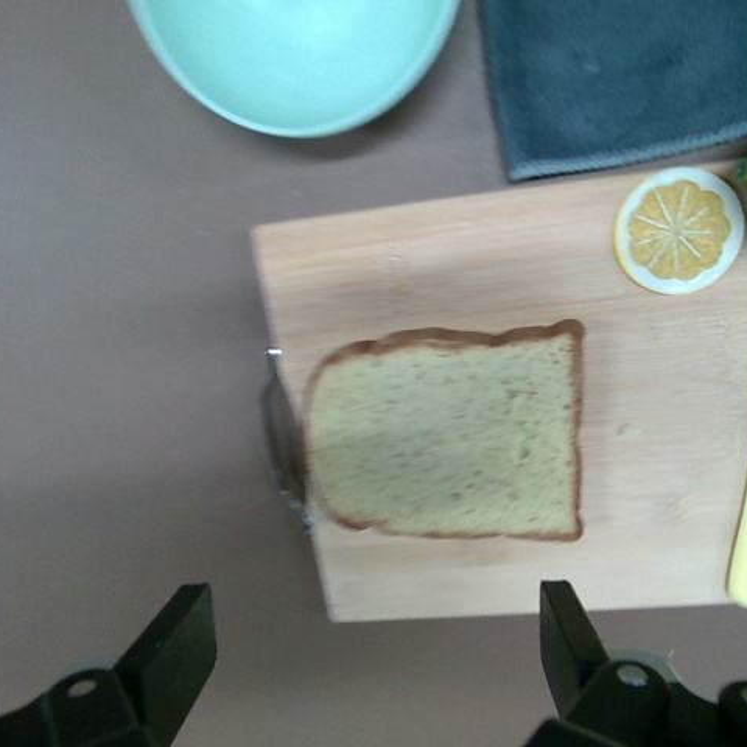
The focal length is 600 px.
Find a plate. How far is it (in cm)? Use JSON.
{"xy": [291, 69], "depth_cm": 27.8}
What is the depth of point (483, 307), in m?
0.30
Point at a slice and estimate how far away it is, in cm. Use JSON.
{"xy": [679, 226], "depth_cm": 27.9}
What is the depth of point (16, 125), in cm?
31.0
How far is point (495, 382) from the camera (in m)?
0.30
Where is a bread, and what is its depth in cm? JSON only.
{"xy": [439, 431], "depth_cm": 31.1}
